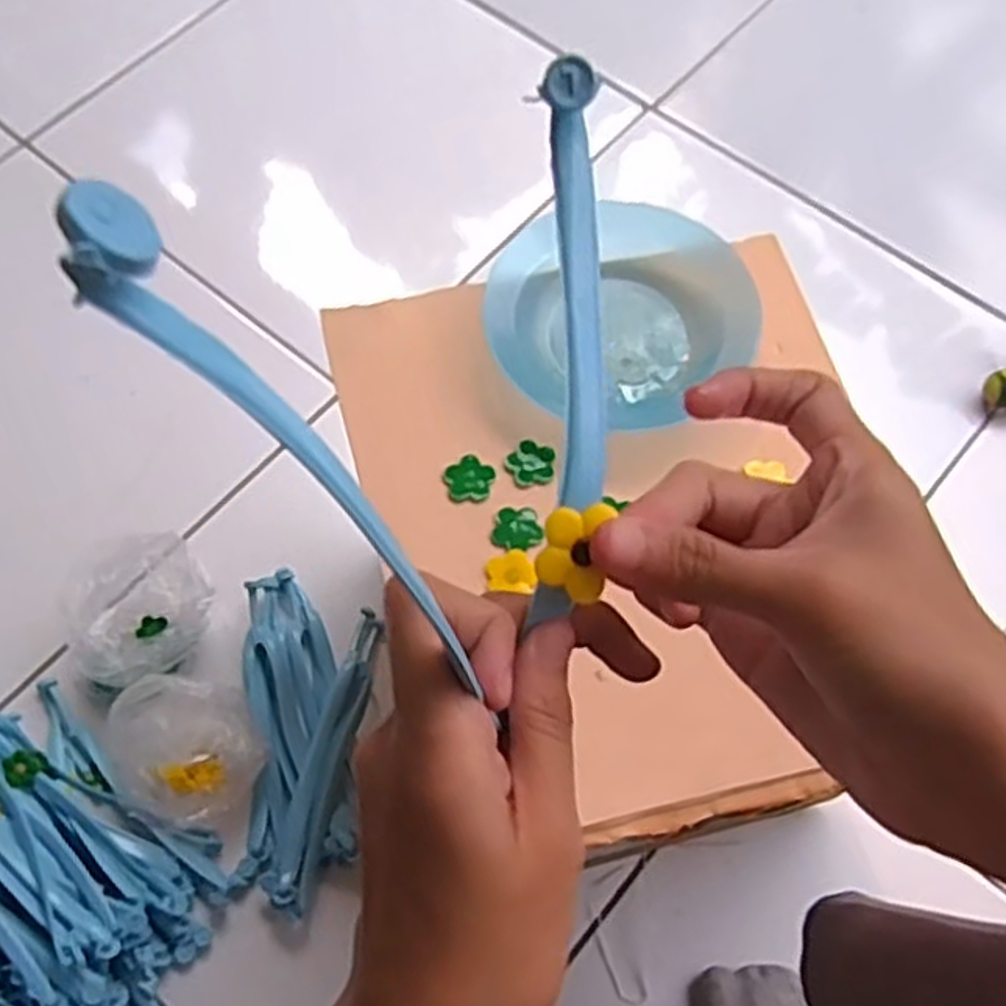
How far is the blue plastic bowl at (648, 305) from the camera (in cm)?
48.2
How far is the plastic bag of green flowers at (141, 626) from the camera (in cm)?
66.5
